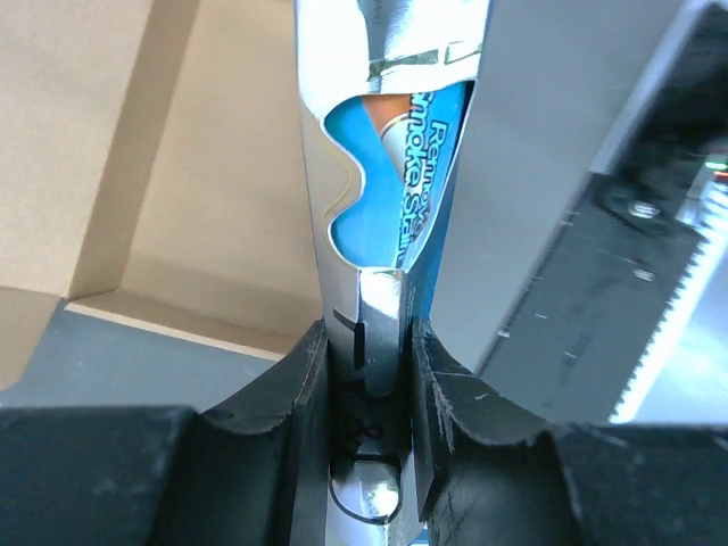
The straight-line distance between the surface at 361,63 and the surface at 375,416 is nine centimetres.
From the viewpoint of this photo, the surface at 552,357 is thirty-five centimetres away.
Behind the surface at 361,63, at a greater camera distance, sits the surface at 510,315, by twenty-five centimetres.
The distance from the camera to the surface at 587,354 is thirty-five centimetres.
